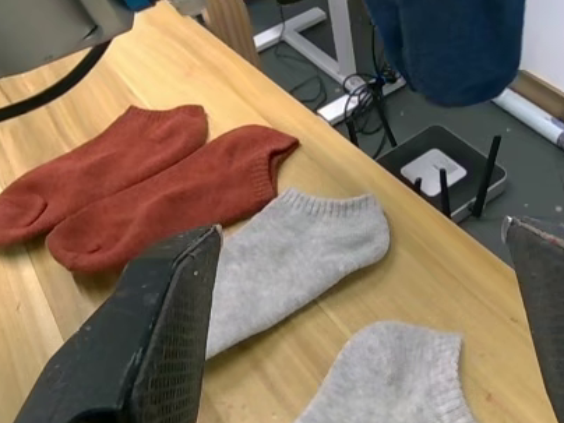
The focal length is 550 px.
### how far between the grey socks located at (289,257) and the point at (28,345)
Roughly is fine.
170 millimetres.

### what depth is the grey socks located at (289,257) at
Roughly is fine.
343 millimetres.

### Does the point at (247,173) sit beyond the 170 millimetres mark from the camera? Answer yes or no.
Yes.

### Quick sanity check: the point at (501,208) more than 500 millimetres out from the camera? Answer yes or no.
Yes.

### Depth-wise, which is further back, the point at (98,353) or the point at (28,345)?
The point at (28,345).

### depth check: the point at (109,251) vs the point at (208,74), which is farther
The point at (208,74).

### what's the real distance the point at (501,208) to the point at (208,74)
Roughly is fine.
817 millimetres.

